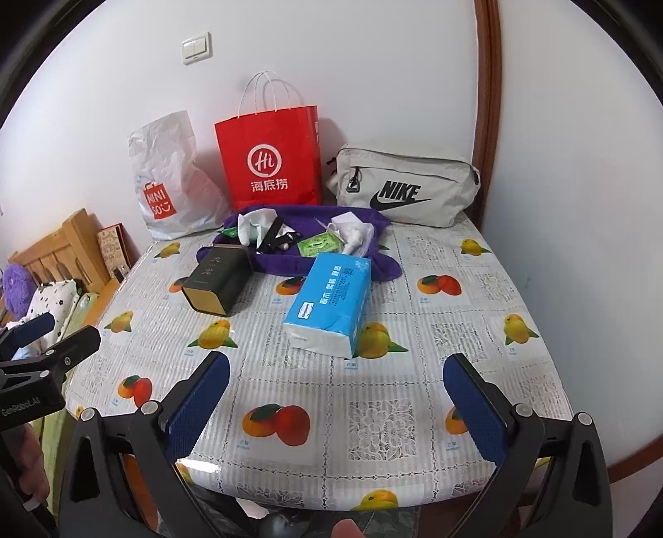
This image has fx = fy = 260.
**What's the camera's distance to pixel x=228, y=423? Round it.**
0.26 metres

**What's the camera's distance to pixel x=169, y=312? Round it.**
0.41 metres

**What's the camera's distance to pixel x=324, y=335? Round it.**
0.31 metres

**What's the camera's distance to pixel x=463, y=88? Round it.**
0.51 metres

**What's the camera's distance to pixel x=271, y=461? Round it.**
0.23 metres

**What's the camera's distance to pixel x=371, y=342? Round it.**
0.35 metres

